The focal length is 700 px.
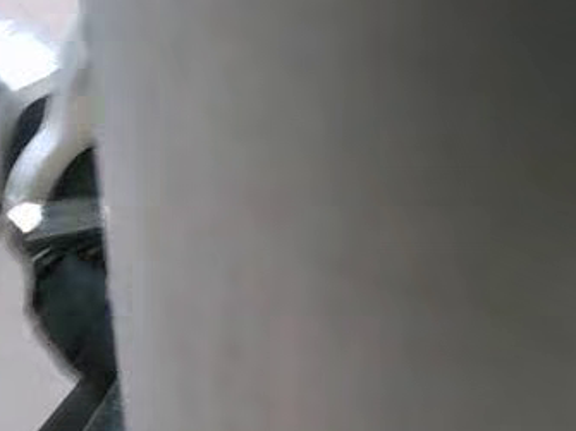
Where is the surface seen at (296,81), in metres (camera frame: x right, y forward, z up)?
(0.001, 0.046, 0.009)

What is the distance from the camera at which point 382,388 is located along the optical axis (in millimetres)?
50

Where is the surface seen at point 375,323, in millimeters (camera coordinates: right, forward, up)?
(6, 49, -8)

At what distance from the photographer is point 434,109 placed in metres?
0.04

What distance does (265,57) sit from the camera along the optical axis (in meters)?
0.05

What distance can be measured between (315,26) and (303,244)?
0.047 ft

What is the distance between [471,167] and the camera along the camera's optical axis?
4.5 cm

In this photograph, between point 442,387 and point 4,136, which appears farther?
point 4,136

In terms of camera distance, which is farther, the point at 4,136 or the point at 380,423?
the point at 4,136

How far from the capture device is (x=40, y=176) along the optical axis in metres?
0.22

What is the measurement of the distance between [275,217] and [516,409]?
22 mm

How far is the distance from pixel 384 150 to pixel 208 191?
0.01 meters

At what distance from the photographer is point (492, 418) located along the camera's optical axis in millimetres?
50

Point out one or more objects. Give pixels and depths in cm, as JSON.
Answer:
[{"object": "leg", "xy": [442, 289], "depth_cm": 4.8}]

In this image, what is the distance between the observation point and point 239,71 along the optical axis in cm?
4.7

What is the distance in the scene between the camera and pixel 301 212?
4.8cm
